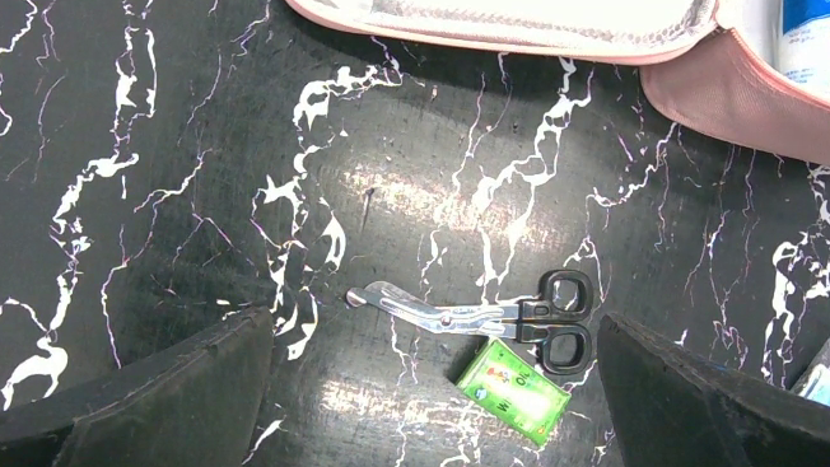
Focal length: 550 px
Is the small flat box at 513,390 to the gripper's left or to its right? Return JSON.
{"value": "right"}
how much do we shift the wrist sideways to center the fingers on the soft rounded-square zip case at 789,113
Report lengths in cm. Return JSON. Positive means right.
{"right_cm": 19.0}
Tell me how much farther the gripper must advance to line up with the small flat box at 513,390. Report lengths in cm. Return JSON.
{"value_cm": 5.4}
Measured only along the gripper's pointing direction, how far away from the fingertips is the soft rounded-square zip case at 789,113 in cm? Return JSON.
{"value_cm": 16.5}
